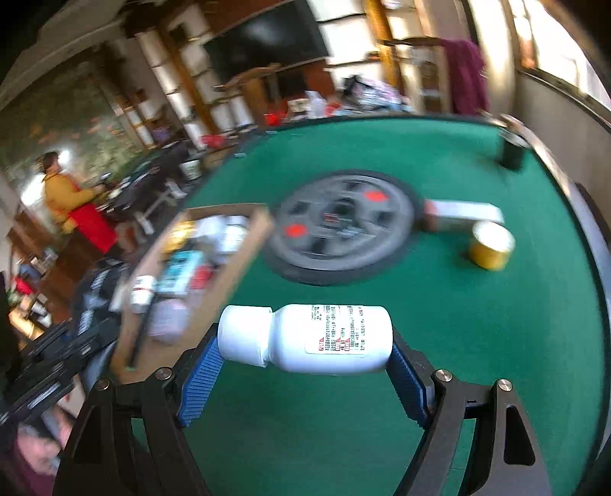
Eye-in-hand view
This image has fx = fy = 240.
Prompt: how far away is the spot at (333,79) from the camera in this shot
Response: about 167.6 cm

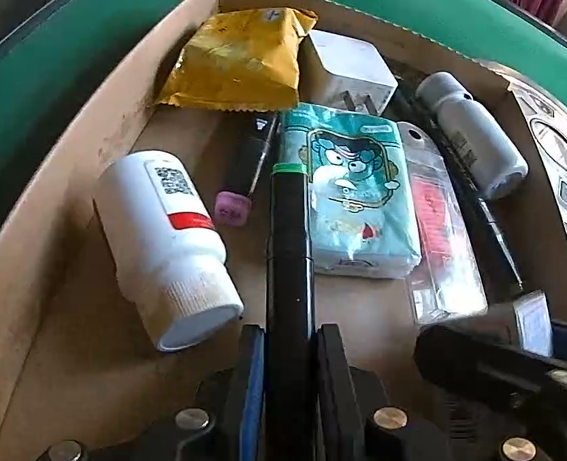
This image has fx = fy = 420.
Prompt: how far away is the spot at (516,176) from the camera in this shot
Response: about 19.4 cm

